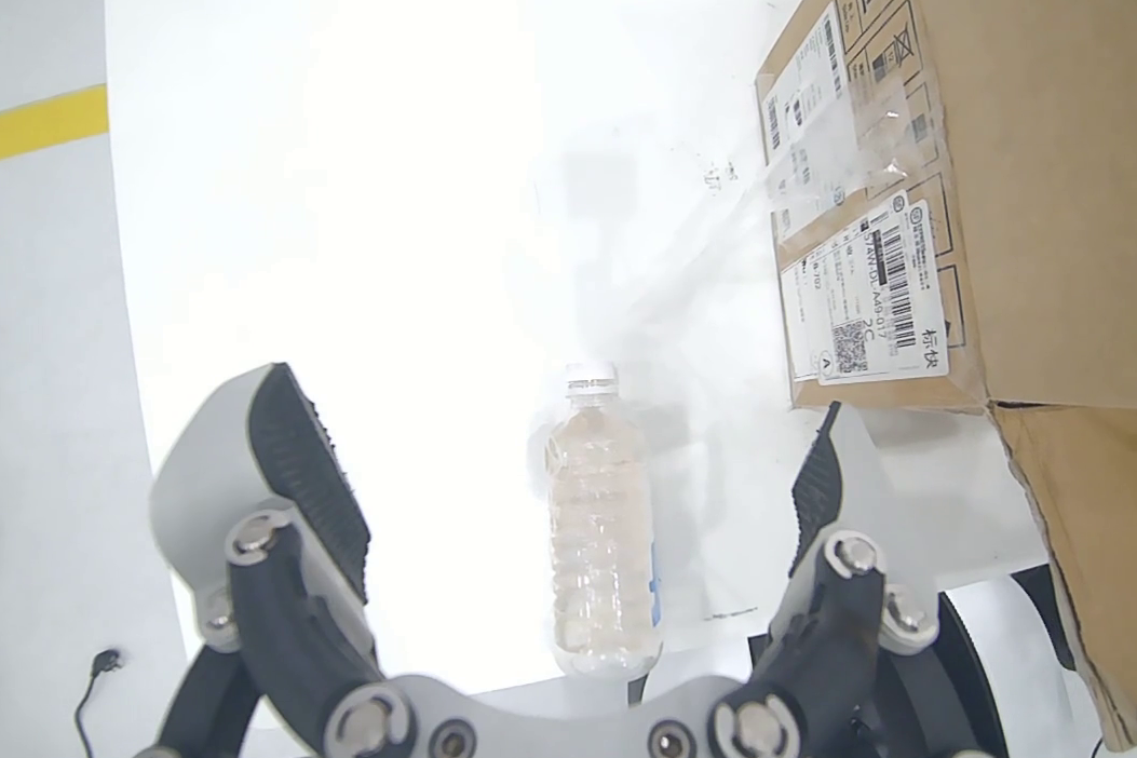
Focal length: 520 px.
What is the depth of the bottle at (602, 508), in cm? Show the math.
Real span ≈ 17.0 cm
Edges: (596, 362), (609, 677)
Span in the image = sqrt((609 - 596)^2 + (677 - 362)^2) = 315 px
Depth = focal length * real span / span in the image = 520 * 17.0 / 315 = 28.1 cm
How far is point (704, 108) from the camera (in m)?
0.36
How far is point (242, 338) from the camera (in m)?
0.34
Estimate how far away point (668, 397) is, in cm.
35.0
